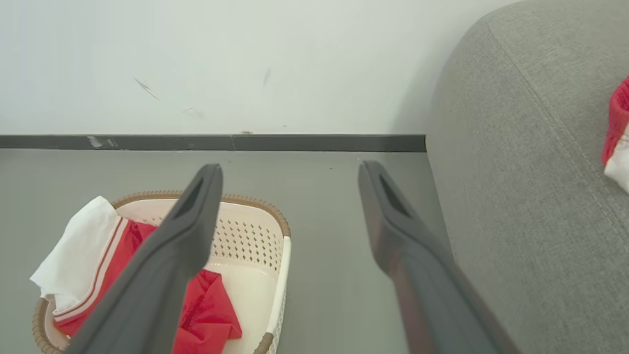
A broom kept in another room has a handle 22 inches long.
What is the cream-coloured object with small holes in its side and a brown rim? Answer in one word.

Basket

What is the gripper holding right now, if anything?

The gripper is not holding anything.

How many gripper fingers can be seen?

Two

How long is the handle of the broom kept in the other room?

22 inches

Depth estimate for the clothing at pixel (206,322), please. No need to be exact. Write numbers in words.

four hundred sixty-three millimetres

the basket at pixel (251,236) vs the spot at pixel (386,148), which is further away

the spot at pixel (386,148)

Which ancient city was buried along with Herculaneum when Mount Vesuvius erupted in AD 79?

Pompeii

